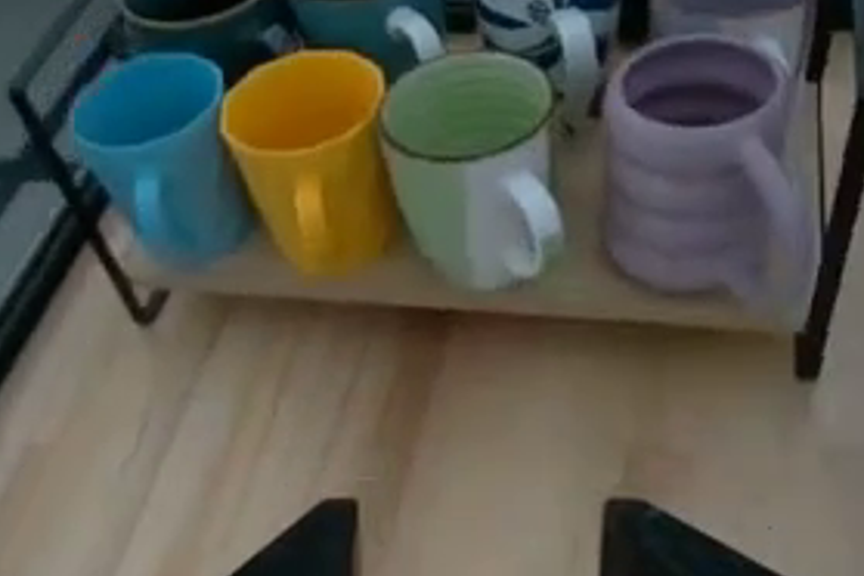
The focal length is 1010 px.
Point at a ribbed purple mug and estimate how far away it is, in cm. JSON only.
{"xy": [701, 199], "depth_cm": 46.8}
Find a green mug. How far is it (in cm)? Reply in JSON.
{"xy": [469, 109], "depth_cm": 51.1}
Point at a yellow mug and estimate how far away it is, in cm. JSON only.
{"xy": [329, 103], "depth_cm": 56.6}
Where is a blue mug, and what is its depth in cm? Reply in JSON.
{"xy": [153, 153], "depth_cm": 52.5}
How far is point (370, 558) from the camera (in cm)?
51.0
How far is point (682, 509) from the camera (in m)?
0.50
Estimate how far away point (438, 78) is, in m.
0.51
